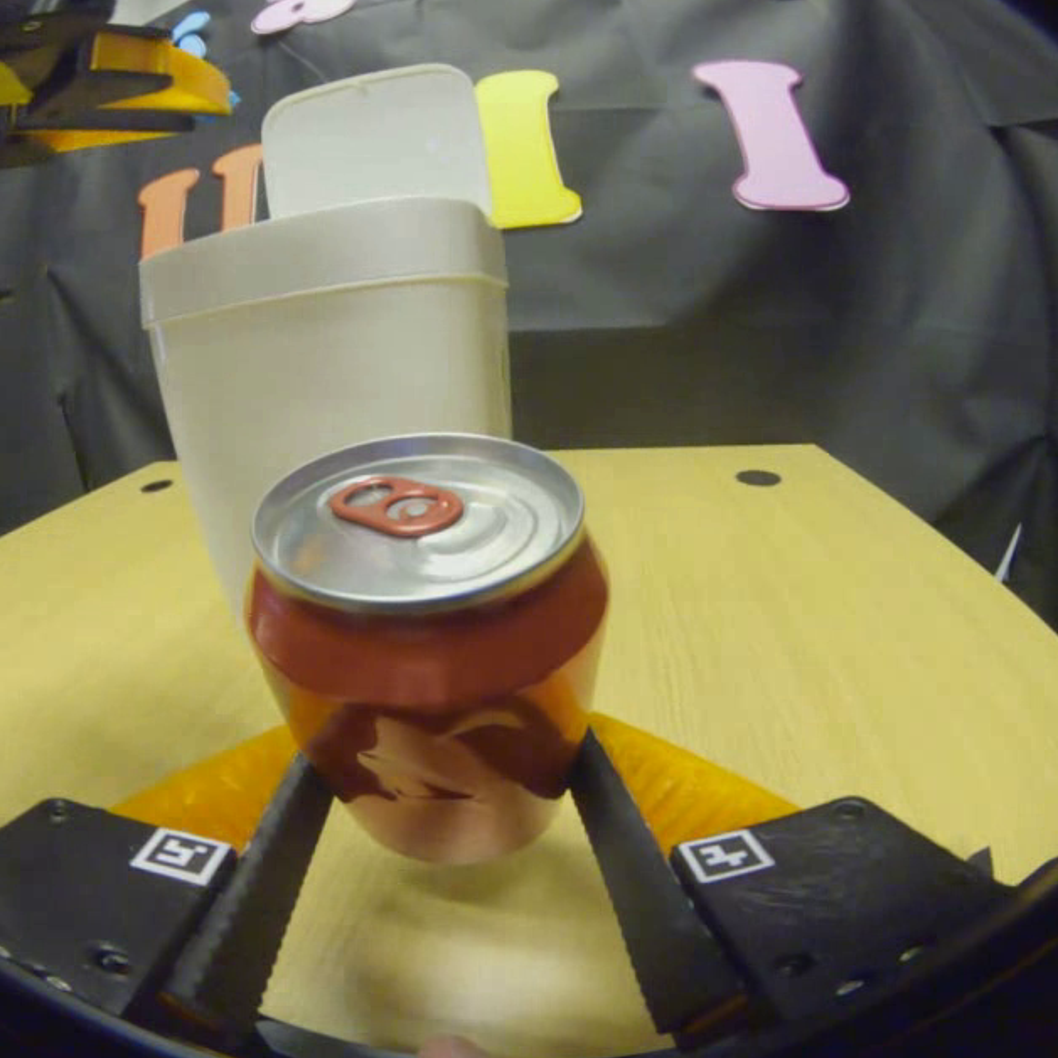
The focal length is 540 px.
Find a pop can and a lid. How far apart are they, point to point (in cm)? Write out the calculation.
Pop can: at (425, 612), depth: about 7.3 cm
Lid: at (418, 523), depth: about 8.6 cm
Difference in the image plane: about 1.3 cm
Depth difference = 8.6 - 7.3 = 1.3 cm
Straight-line distance = sqrt(difference in the image plane^2 + depth difference^2) = sqrt(1.3^2 + 1.3^2) = 1.8 cm
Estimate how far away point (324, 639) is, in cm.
7.8
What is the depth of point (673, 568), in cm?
40.5
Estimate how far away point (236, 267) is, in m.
0.233
